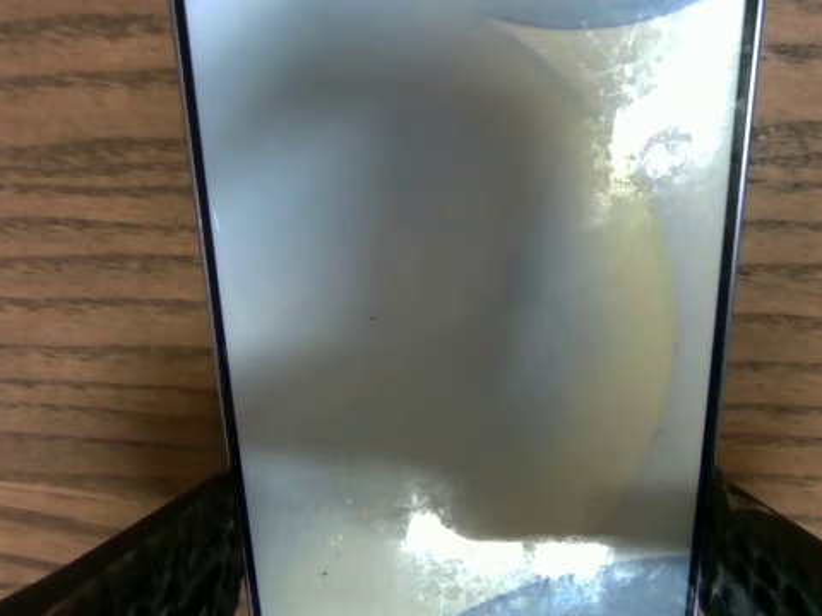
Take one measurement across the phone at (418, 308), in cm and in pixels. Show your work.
Real size ~ 7.8 cm
Endpoints: (211, 308), (728, 308)
Apparent size = 728 - 211 = 517 px
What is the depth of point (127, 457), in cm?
9.7
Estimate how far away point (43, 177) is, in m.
0.086
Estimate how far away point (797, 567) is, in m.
0.067
